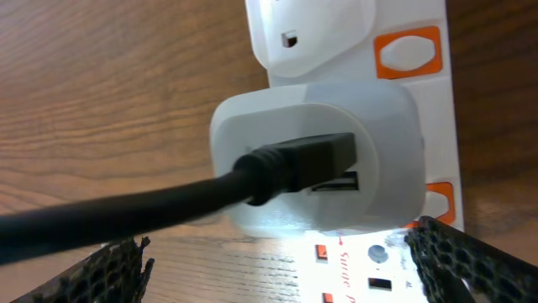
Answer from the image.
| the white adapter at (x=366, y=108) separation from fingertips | 2.3 in |
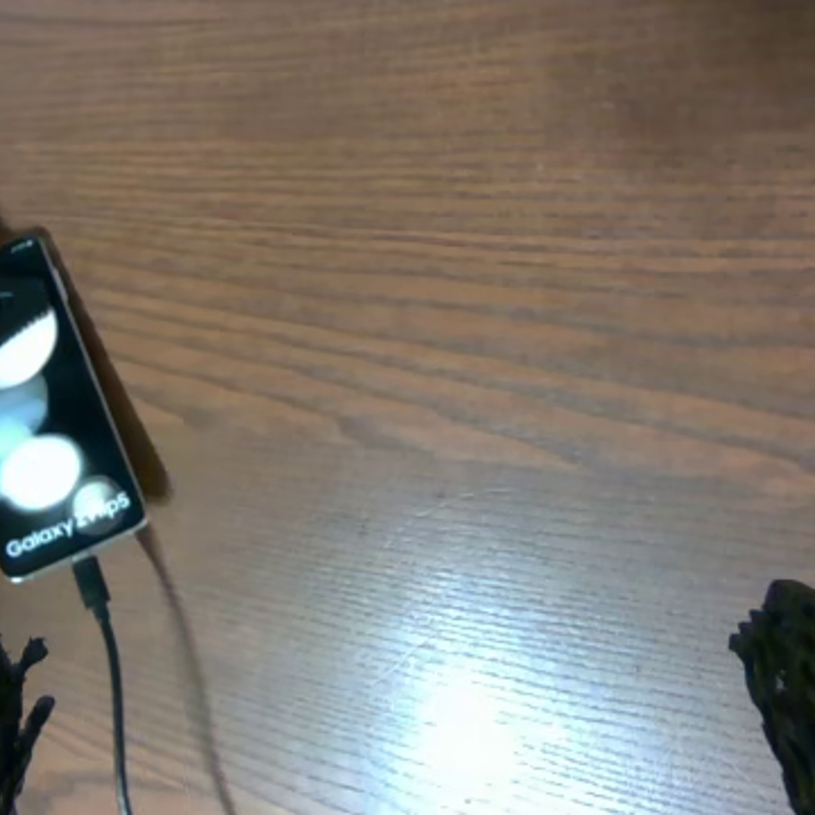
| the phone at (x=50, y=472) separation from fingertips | 11.3 in |
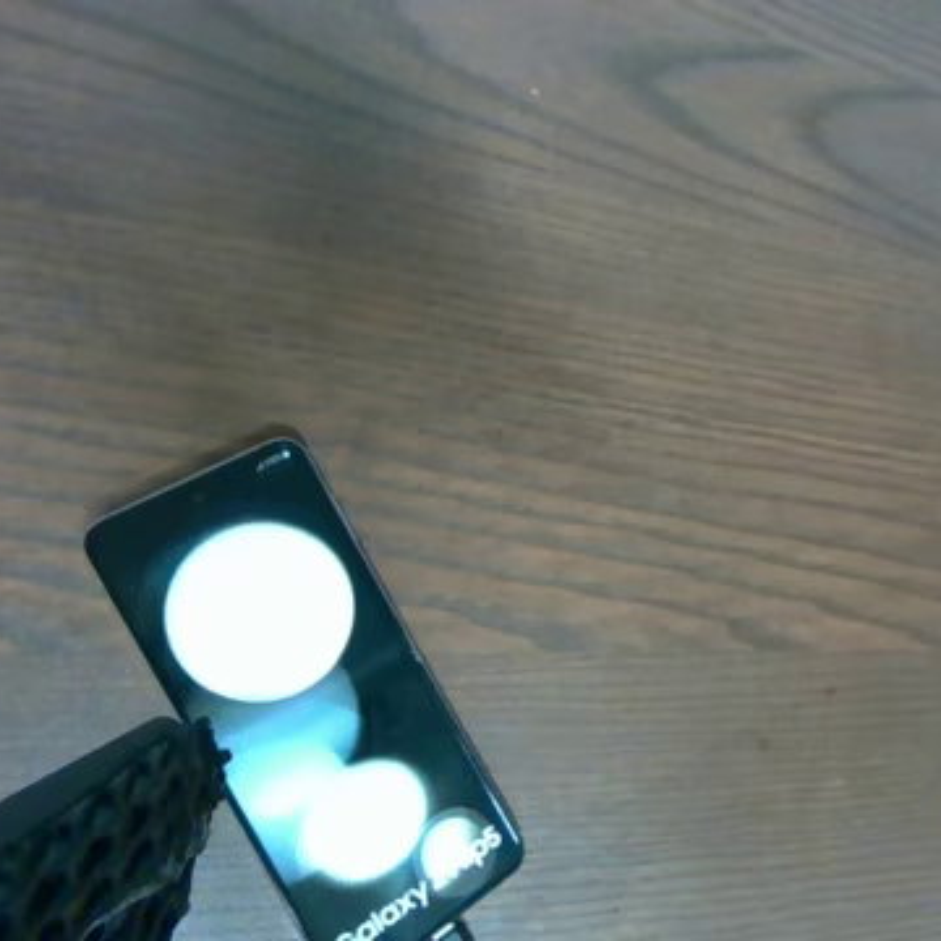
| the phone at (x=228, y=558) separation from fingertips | 8.0 in |
